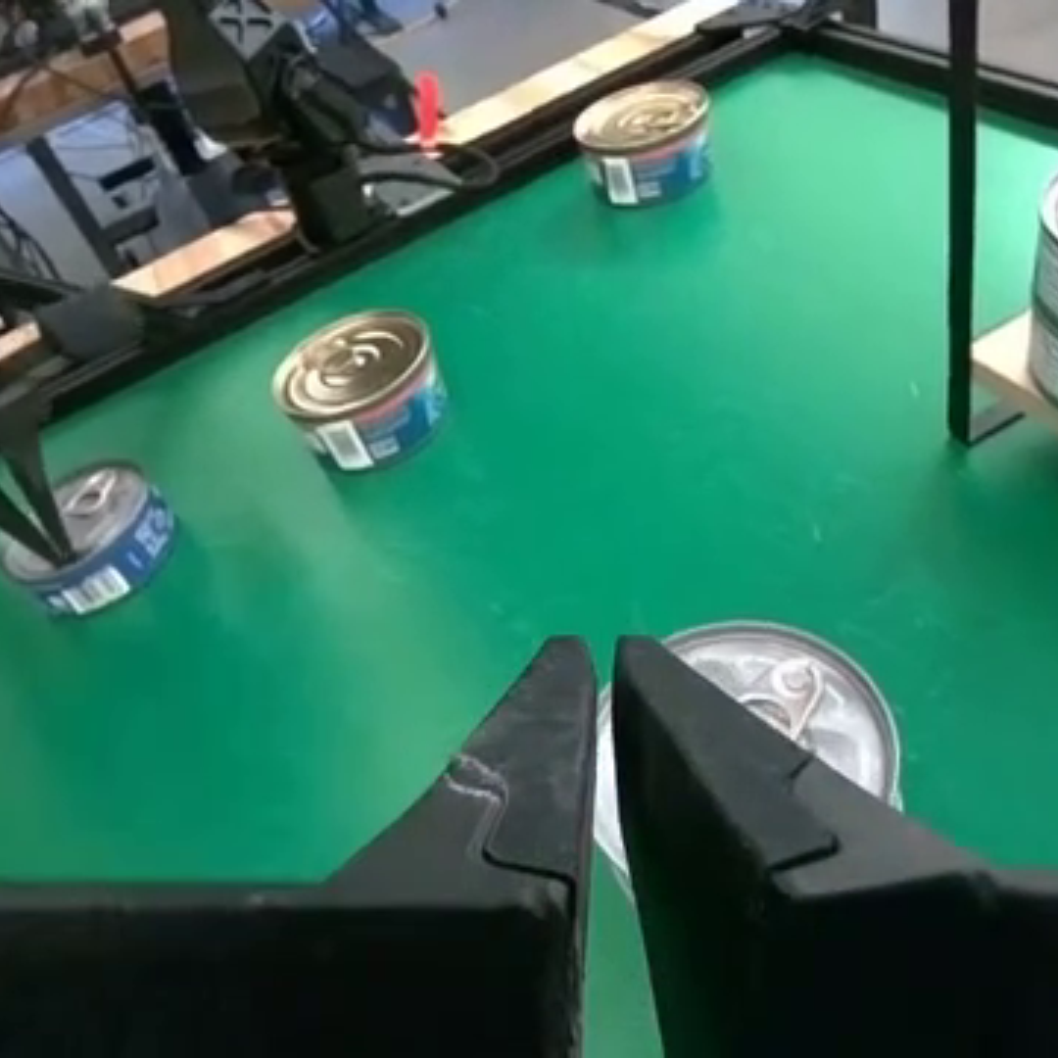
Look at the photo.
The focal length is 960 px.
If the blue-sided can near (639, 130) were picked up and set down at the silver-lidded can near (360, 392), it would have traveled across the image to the left.
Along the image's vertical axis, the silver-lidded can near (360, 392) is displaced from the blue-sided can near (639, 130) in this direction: down.
